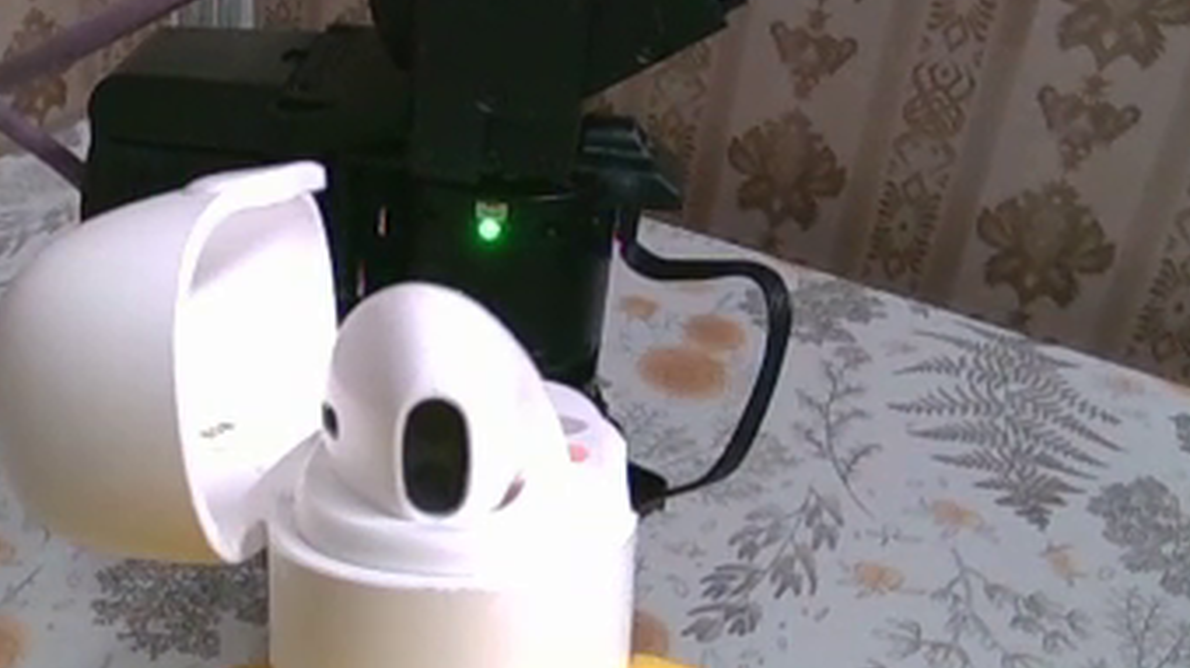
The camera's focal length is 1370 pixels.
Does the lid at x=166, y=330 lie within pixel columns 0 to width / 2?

yes

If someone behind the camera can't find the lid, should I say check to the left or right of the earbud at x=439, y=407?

left

